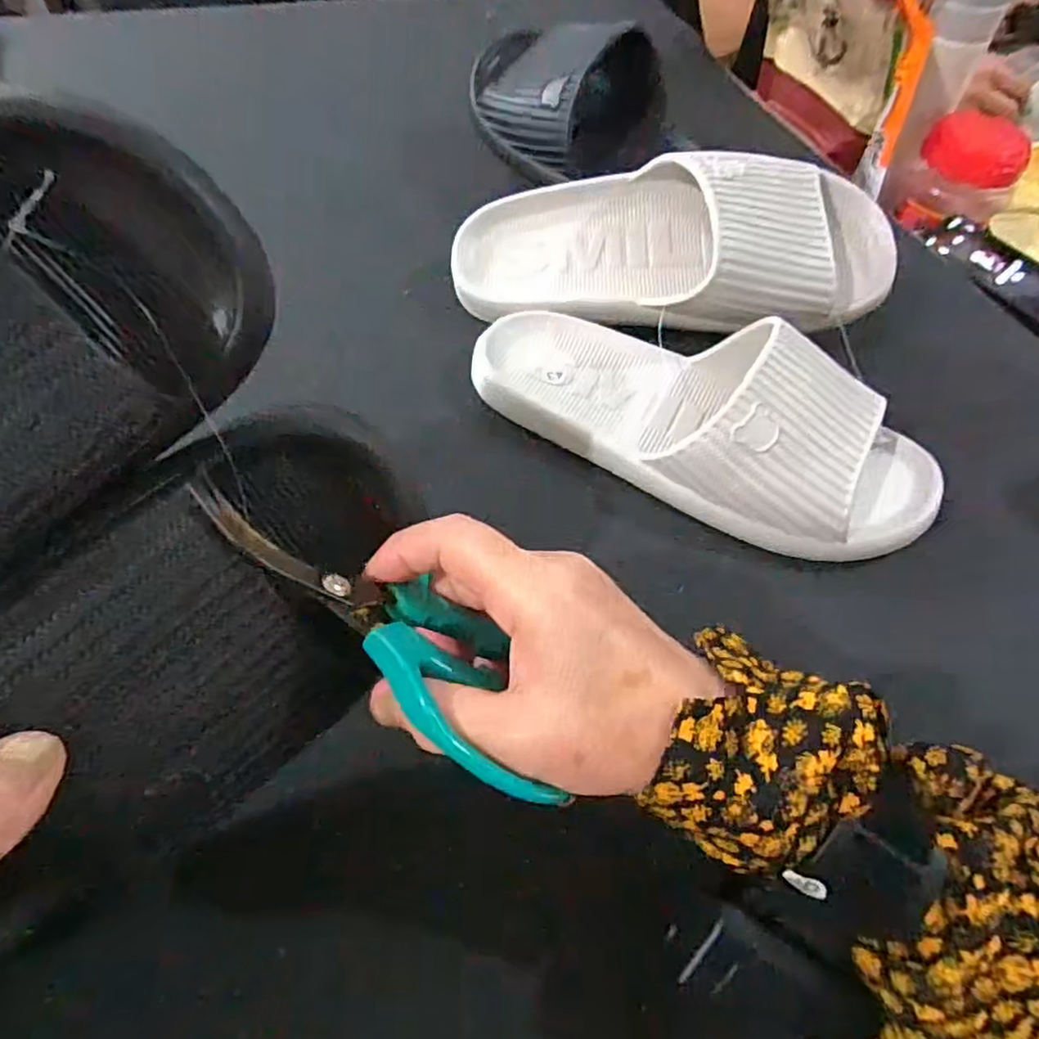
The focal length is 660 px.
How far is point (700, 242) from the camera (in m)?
0.359
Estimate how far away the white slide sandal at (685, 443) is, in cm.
35.8
